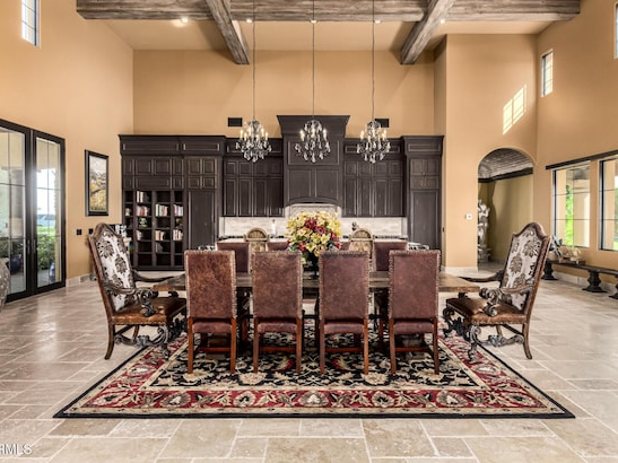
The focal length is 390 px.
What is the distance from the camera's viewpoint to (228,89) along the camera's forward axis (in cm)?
976

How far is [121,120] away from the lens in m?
9.28

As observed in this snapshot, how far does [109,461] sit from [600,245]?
7939 mm

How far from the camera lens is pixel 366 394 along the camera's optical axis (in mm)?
2810

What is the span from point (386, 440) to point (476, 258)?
7.52 metres

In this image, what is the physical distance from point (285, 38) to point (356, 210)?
431 centimetres

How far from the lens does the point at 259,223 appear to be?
958 cm

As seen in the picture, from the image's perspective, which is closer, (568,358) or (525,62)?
(568,358)

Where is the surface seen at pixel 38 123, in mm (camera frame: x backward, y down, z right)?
(-6440, -1755, -4388)

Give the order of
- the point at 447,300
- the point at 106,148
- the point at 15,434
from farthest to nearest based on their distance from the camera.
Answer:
the point at 106,148
the point at 447,300
the point at 15,434

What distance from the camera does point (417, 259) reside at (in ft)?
10.2

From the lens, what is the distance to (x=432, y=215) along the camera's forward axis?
930cm

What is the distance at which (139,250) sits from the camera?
374 inches

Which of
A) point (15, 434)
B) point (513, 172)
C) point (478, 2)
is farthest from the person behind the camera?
point (513, 172)

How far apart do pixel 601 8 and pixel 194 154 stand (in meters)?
8.42

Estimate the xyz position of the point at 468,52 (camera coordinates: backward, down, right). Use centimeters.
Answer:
(-881, -403, 359)

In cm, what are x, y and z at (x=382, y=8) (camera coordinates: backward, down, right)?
(-725, -413, 136)

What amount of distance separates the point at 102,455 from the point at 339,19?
304 inches

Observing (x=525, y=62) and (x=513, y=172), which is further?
(x=513, y=172)

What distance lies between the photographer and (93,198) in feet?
26.6

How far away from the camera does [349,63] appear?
9.73 metres

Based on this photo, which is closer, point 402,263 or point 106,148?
point 402,263

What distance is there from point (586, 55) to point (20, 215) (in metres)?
10.00
